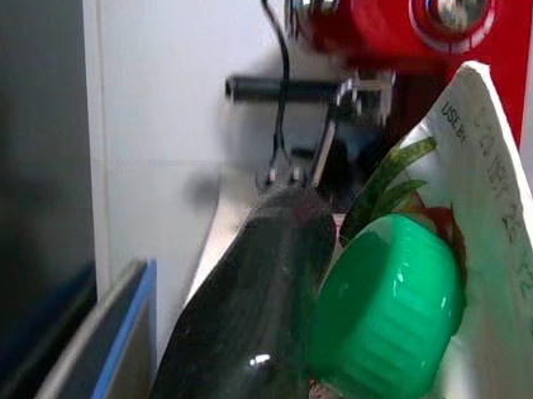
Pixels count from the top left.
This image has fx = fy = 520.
Operator: The green screw cap at (386, 316) less wide than 1 cm? Answer in JSON.
Robot: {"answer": false}
